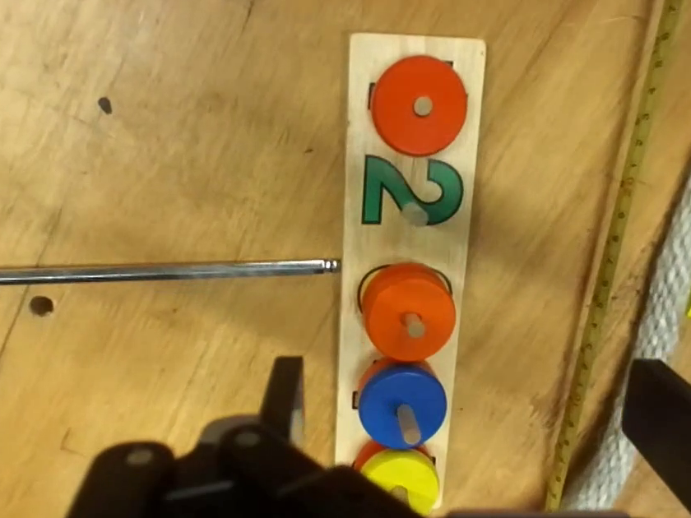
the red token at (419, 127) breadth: 1.4 inches
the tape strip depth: 10.1 inches
